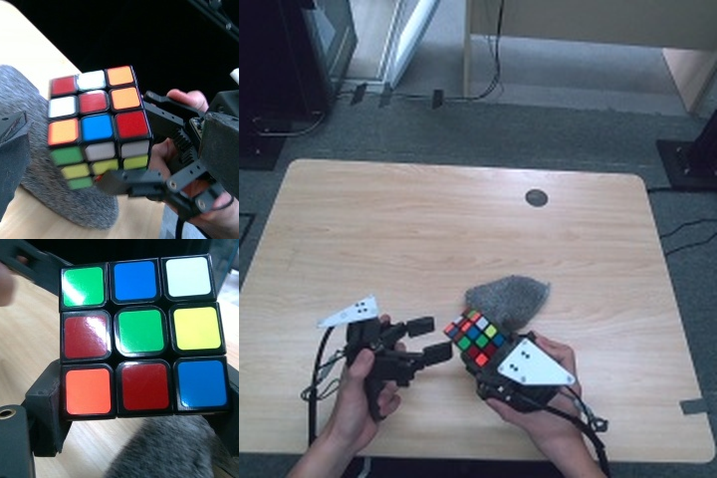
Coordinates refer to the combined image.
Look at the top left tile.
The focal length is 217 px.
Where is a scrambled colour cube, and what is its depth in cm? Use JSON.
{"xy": [99, 123], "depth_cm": 12.5}
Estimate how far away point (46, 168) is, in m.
0.196
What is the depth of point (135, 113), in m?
0.128
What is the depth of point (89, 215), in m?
0.212
